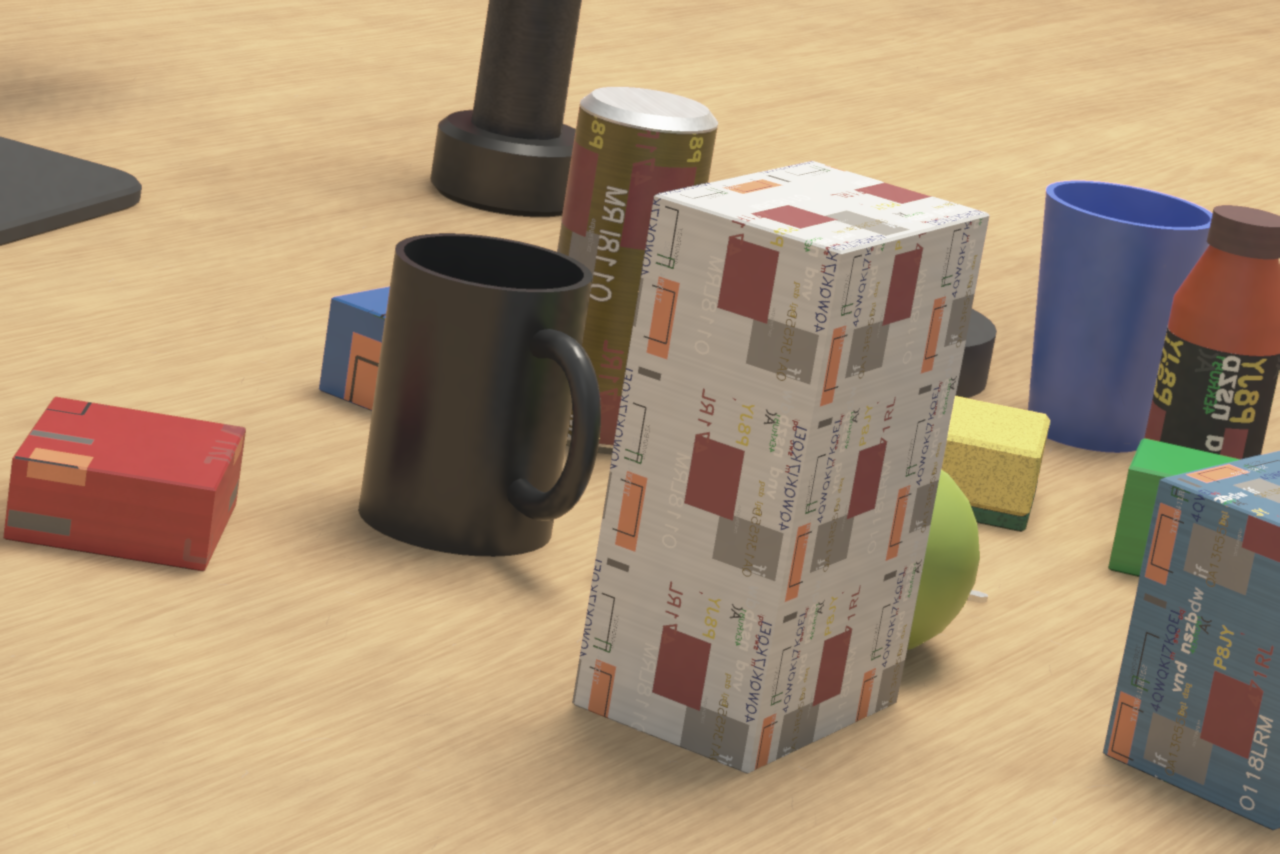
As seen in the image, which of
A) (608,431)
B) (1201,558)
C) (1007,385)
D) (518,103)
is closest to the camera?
(1201,558)

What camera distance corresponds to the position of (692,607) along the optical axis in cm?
111.4

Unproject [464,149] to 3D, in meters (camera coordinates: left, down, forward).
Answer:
(0.083, -0.131, 1.720)

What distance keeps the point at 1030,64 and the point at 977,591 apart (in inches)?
41.22

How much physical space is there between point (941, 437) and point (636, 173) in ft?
0.799

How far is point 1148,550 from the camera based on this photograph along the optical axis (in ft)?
3.789

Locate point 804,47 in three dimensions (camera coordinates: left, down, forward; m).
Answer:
(-0.101, -0.233, 2.238)

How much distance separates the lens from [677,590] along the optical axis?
1.116 m

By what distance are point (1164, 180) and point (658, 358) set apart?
0.978m

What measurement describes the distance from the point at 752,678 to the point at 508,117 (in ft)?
2.179

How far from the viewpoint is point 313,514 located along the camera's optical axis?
4.195ft

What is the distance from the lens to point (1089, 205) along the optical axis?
5.016 ft

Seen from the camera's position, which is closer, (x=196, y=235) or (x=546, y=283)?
(x=546, y=283)

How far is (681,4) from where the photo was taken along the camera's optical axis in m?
2.310

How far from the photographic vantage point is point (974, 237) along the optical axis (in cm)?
113.7

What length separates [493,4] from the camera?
1720 millimetres

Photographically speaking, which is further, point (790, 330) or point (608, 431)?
point (608, 431)
